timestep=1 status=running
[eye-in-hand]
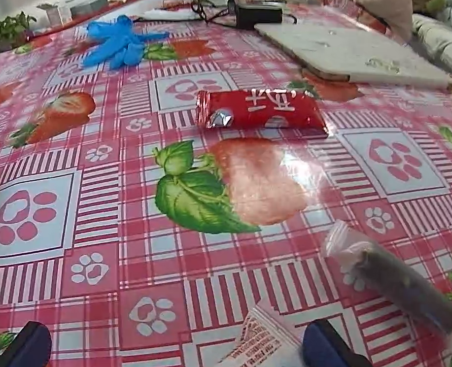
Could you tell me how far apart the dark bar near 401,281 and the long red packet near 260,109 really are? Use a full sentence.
The distance from the dark bar near 401,281 to the long red packet near 260,109 is 137 millimeters.
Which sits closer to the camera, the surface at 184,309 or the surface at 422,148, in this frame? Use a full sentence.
Between the surface at 422,148 and the surface at 184,309, the nearer to the camera turns out to be the surface at 184,309.
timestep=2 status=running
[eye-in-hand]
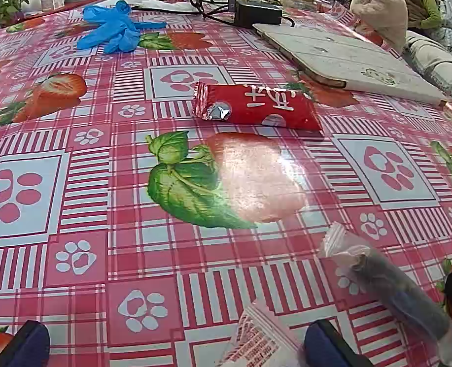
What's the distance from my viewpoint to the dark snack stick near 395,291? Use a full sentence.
Judging by eye, the dark snack stick near 395,291 is 116 millimeters from the camera.
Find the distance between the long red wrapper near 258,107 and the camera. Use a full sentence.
The long red wrapper near 258,107 has a depth from the camera of 199 millimeters.
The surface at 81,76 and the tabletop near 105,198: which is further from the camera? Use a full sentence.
Of the surface at 81,76 and the tabletop near 105,198, the one sitting further away is the surface at 81,76.
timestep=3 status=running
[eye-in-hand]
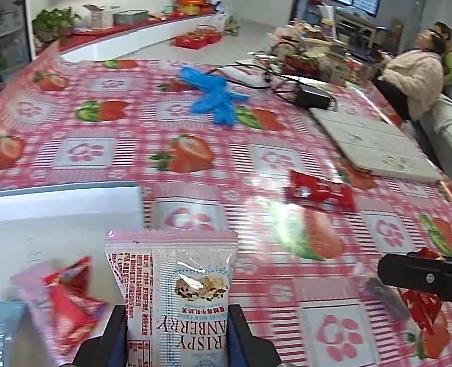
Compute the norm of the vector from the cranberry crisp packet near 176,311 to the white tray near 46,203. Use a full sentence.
The Euclidean distance from the cranberry crisp packet near 176,311 to the white tray near 46,203 measures 204 millimeters.
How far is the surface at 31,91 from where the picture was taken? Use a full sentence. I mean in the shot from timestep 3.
Judging by eye, the surface at 31,91 is 432 millimeters from the camera.
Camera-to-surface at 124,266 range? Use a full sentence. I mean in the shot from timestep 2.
The image puts the surface at 124,266 at a depth of 119 millimeters.
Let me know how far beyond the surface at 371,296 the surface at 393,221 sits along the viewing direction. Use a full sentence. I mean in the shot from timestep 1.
Behind the surface at 371,296, at a greater camera distance, sits the surface at 393,221, by 32 millimeters.
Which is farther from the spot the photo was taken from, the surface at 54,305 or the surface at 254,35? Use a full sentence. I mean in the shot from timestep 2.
Between the surface at 54,305 and the surface at 254,35, the more distant from the lens is the surface at 254,35.
